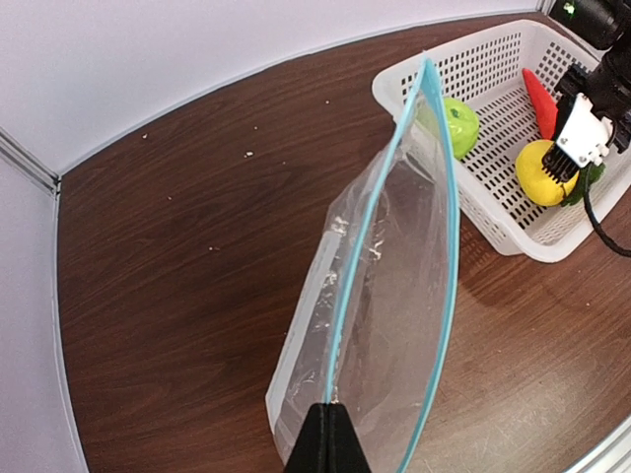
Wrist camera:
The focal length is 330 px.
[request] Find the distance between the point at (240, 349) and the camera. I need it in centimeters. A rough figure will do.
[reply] The distance from the camera to the point at (240, 349) is 34 centimeters.
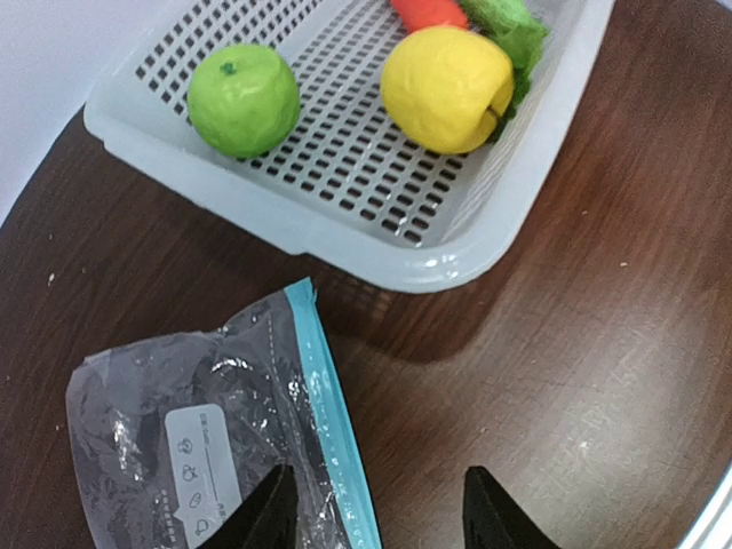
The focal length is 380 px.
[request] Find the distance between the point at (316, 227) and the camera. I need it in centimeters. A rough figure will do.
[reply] The distance from the camera to the point at (316, 227) is 13 centimeters.
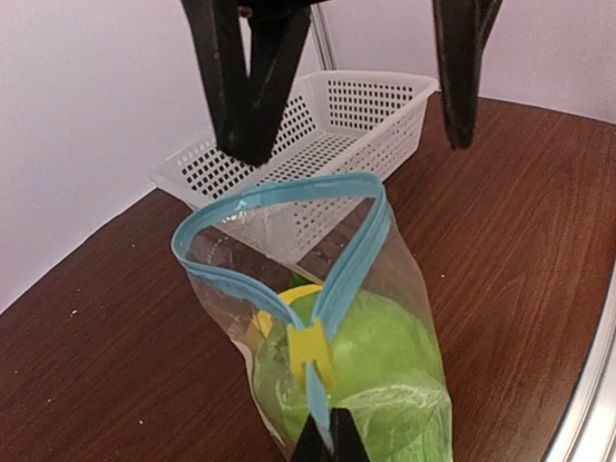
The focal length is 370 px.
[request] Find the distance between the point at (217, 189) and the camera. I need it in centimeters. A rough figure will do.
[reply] The distance from the camera to the point at (217, 189) is 53 centimeters.
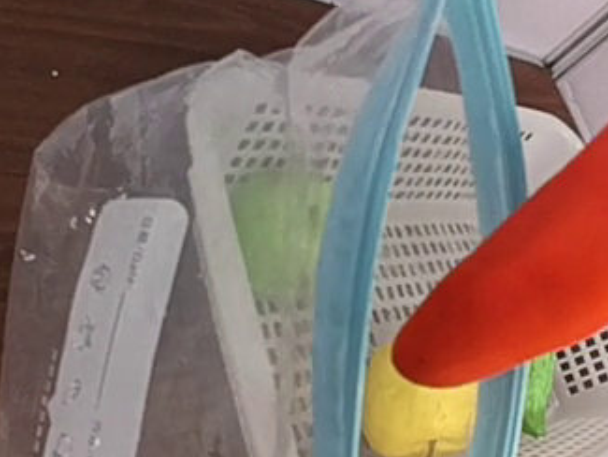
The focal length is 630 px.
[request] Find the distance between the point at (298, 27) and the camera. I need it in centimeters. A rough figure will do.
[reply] The distance from the camera to the point at (298, 27) is 54 centimeters.
